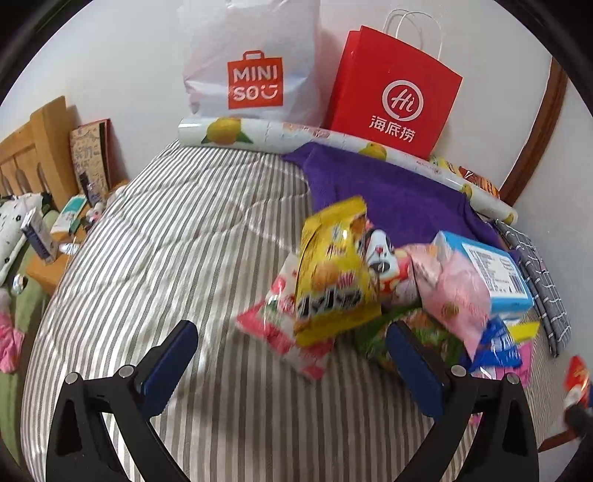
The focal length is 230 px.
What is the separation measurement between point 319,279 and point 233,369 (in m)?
0.079

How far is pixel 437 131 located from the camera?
34.2 cm

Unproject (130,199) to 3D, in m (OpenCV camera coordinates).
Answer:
(-0.199, -0.072, 0.222)

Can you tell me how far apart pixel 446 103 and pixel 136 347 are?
0.572 m

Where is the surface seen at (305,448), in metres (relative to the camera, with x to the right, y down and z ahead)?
(0.008, 0.114, 0.101)

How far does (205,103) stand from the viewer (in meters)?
0.295

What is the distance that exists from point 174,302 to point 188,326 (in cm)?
6.4

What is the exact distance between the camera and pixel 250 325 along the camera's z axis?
5.58 inches

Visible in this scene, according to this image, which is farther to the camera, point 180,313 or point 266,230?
point 266,230

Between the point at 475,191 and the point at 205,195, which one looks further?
the point at 475,191

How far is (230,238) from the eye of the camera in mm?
207

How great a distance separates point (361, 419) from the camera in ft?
0.383

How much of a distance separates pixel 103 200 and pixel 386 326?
2.185 feet

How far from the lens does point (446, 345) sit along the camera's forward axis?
4.08 inches

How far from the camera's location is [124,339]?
0.394ft

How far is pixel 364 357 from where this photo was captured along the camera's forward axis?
14.9cm

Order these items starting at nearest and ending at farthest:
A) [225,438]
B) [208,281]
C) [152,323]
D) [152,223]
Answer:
[225,438]
[152,323]
[208,281]
[152,223]
